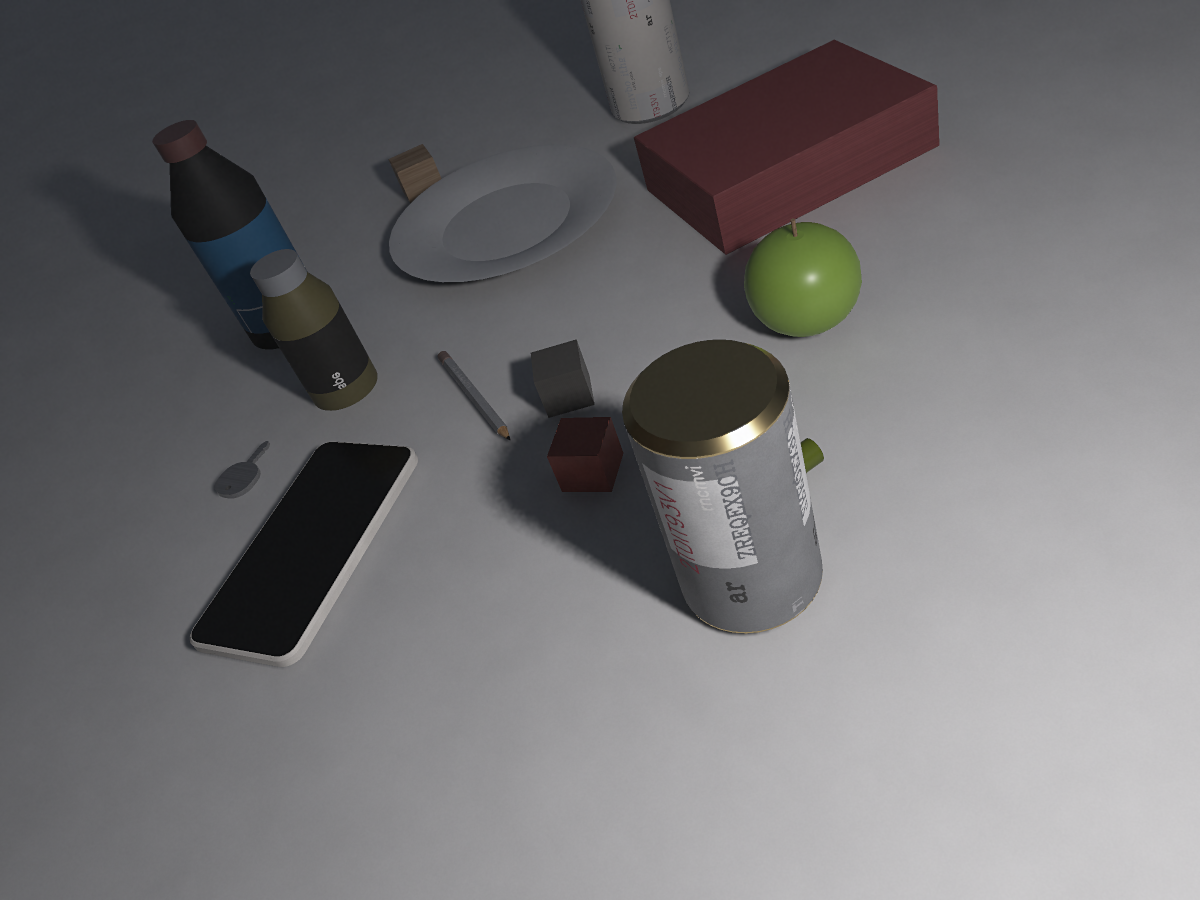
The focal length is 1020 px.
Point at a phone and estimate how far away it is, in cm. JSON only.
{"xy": [304, 554], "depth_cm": 55.7}
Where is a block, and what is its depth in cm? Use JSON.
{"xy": [415, 171], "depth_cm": 81.3}
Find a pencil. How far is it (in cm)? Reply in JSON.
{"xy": [474, 395], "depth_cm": 61.9}
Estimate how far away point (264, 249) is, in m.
0.684
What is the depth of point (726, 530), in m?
0.402
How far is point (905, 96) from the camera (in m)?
0.658
